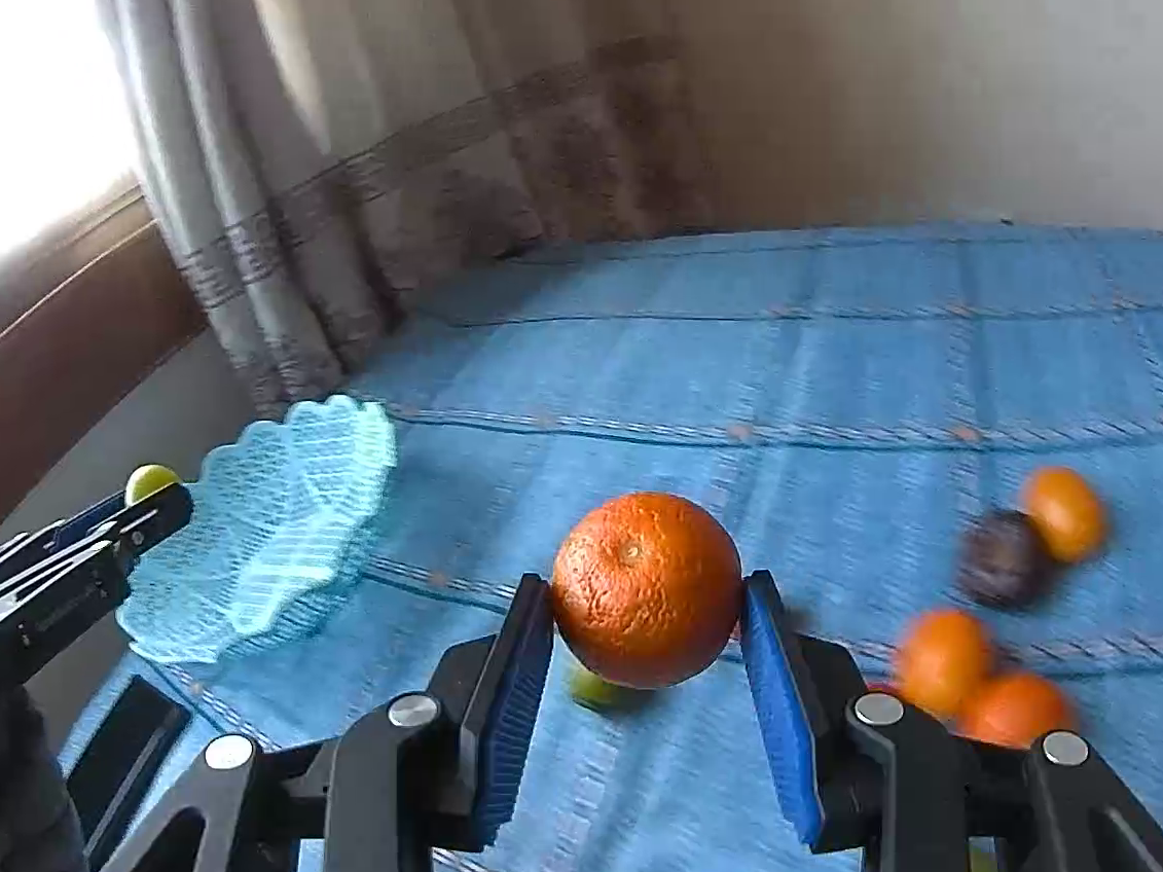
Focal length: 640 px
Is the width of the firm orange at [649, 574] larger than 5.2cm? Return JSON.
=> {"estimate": false}
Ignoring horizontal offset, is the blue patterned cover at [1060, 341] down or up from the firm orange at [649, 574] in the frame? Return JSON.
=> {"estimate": "up"}
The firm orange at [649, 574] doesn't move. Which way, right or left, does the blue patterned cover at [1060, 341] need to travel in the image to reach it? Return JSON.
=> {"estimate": "left"}
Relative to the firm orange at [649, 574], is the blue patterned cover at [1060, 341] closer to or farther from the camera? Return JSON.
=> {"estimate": "farther"}
